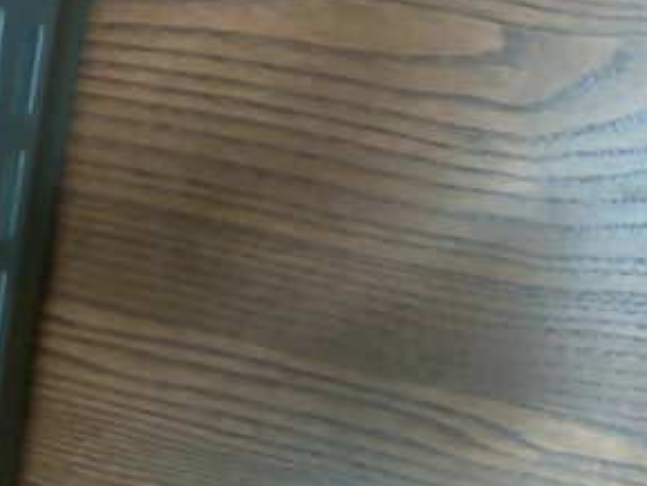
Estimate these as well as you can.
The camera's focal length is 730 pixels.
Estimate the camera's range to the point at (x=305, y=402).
The point at (x=305, y=402) sits about 25.7 cm away.
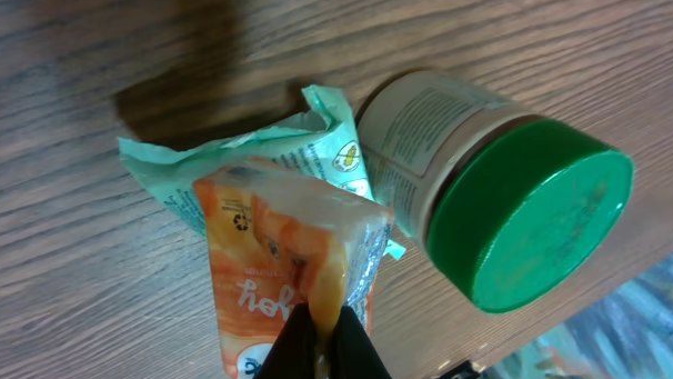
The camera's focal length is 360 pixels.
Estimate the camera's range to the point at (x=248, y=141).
The point at (x=248, y=141) sits about 11.4 cm away.
